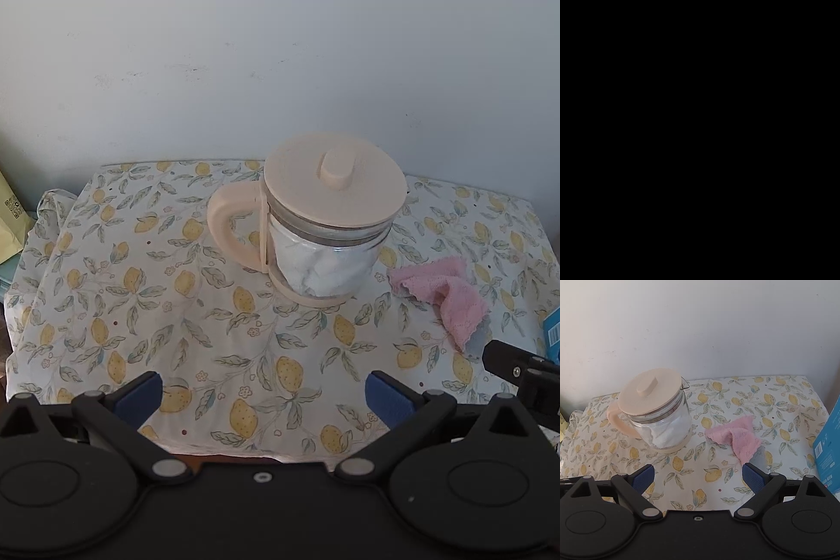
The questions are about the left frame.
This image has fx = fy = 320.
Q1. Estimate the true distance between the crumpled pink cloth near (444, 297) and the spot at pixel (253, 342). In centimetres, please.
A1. Around 28 cm

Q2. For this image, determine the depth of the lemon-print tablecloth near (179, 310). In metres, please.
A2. Around 0.42 m

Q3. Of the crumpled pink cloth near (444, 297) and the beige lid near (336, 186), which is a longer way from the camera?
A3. The crumpled pink cloth

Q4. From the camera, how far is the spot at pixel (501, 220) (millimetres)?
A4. Around 536 mm

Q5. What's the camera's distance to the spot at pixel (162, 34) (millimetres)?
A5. Around 372 mm

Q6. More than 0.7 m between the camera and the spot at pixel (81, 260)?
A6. No

